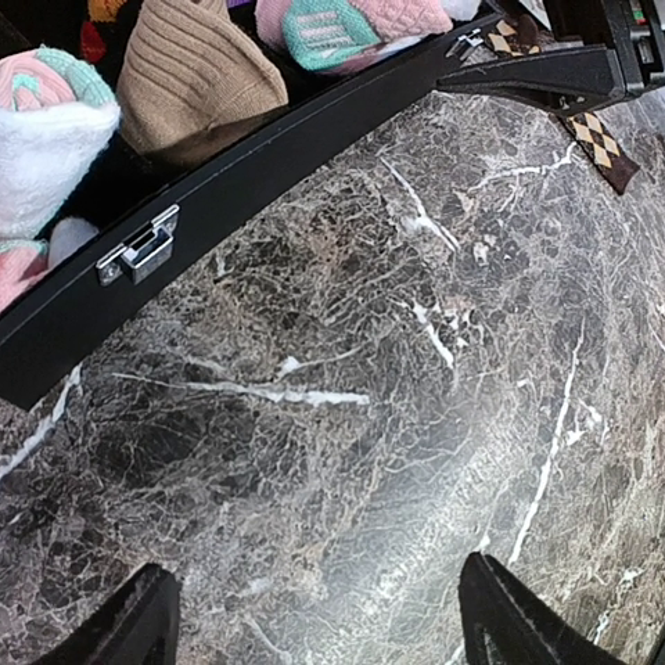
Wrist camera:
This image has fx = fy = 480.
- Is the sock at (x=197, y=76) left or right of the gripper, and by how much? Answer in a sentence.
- Seen from the wrist camera, the sock at (x=197, y=76) is offset from the fingertips by 47 mm to the left.
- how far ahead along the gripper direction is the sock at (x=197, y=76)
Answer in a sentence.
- Measured along the approach axis, the fingertips are short of the sock at (x=197, y=76) by 127 mm.
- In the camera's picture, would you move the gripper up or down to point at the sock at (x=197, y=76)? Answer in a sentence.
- In image space, the end effector points at the sock at (x=197, y=76) after moving up.
